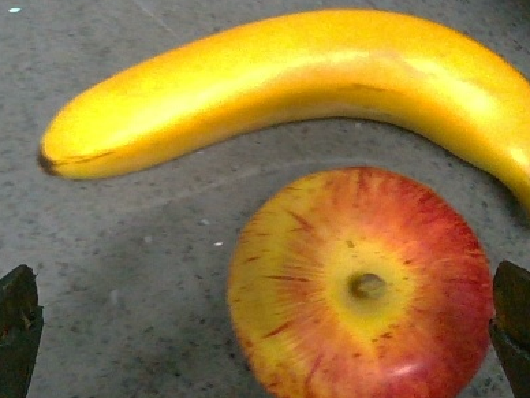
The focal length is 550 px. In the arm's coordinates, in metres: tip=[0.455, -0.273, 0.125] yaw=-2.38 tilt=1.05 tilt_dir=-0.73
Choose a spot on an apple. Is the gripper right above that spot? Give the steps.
Apple: pixel (361, 296)
Going straight down, the gripper lands at: (255, 321)
Error right in the picture ≈ 0.025 m
Error up in the picture ≈ 0.005 m
Picture right, in the arm's axes = (cos(yaw), sin(yaw)) = (cos(-2.38), sin(-2.38)) = (-0.724, -0.690)
Picture up, in the arm's axes = (-sin(yaw), cos(yaw)) = (0.690, -0.724)
Move = error right · picture right + error up · picture up = 0.025 · (-0.724, -0.690) + 0.005 · (0.690, -0.724) = (-0.015, -0.021) m
Goal = tip + move = (0.455, -0.273) + (-0.015, -0.021) = (0.440, -0.294) m
Distance to move = √((-0.015)² + (-0.021)²) = 0.026 m
Lined up (within 0.02 m)? 0.026 ≥ 0.02, so no
